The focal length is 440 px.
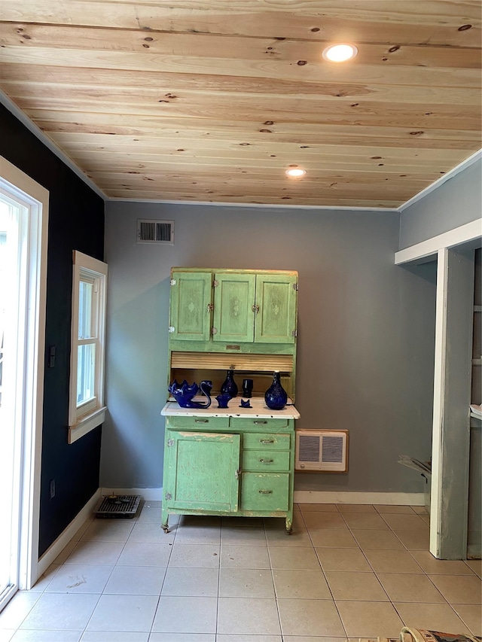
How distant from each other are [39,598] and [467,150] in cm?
347

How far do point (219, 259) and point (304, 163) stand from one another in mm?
1290

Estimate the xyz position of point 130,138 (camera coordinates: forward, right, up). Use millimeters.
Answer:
(2484, -621, 1031)

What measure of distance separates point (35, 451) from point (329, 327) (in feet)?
8.11

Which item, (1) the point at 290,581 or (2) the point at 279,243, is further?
(2) the point at 279,243

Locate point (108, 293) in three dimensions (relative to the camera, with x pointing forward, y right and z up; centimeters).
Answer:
(380, -115, 23)

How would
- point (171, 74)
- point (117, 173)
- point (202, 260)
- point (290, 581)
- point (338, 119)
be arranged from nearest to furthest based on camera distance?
point (171, 74)
point (338, 119)
point (290, 581)
point (117, 173)
point (202, 260)

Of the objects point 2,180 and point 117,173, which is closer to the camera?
point 2,180

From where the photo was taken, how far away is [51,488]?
9.14ft

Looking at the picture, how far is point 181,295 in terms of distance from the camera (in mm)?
3457

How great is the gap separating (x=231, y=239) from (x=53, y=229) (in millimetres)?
1565

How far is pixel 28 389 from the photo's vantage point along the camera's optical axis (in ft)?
8.12

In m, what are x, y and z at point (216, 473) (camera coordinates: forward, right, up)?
(3.21, -0.18, -1.11)

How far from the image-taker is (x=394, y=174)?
116 inches

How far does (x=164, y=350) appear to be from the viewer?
3.82 metres

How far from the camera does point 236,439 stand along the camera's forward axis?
320 centimetres

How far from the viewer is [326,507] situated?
379cm

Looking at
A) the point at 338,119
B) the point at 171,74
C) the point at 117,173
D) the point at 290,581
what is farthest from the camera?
the point at 117,173

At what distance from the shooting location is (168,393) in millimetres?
3713

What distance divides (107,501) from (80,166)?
8.62 feet

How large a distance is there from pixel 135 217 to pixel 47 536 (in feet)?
8.24

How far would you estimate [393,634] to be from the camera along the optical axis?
2.23 metres

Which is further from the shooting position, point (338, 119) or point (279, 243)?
point (279, 243)
